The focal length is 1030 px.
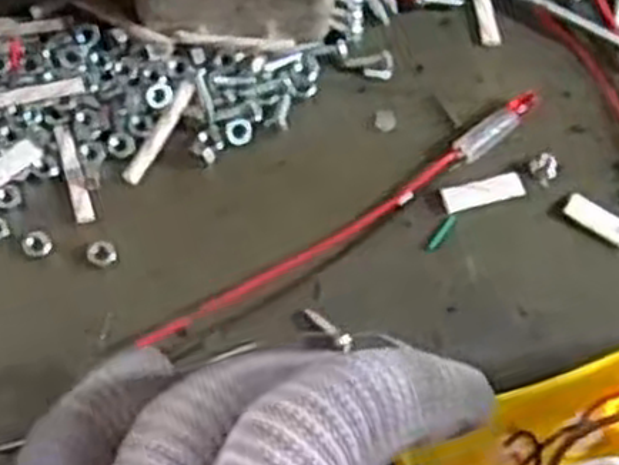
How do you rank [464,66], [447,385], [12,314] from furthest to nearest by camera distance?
1. [464,66]
2. [12,314]
3. [447,385]

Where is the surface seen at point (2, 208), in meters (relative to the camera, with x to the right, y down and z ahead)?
(-0.081, -0.006, 0.262)

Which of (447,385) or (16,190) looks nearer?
(447,385)

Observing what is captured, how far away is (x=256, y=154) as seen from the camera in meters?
0.277

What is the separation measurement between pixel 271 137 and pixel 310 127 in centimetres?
1.1

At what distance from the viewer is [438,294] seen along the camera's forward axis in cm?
26.5

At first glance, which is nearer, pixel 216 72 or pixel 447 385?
pixel 447 385

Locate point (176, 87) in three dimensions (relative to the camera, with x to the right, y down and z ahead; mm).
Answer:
(-36, -39, 274)

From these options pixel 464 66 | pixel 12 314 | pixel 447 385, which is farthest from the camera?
pixel 464 66

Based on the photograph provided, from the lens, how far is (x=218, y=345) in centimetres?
25.3

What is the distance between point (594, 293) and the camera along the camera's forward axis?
0.270 metres

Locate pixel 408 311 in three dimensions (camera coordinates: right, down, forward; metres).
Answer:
(0.024, 0.020, 0.262)

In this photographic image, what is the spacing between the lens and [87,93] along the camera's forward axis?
0.275 metres

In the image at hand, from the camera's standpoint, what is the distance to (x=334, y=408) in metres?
0.176

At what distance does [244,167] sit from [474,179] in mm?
61

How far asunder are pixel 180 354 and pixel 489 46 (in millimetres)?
124

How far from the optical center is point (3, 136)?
0.269 metres

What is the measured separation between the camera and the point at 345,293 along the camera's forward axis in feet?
0.862

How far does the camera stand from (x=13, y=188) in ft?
0.869

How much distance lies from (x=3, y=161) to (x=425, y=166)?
11.3cm

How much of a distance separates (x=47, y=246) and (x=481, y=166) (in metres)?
0.116

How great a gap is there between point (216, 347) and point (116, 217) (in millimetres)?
44
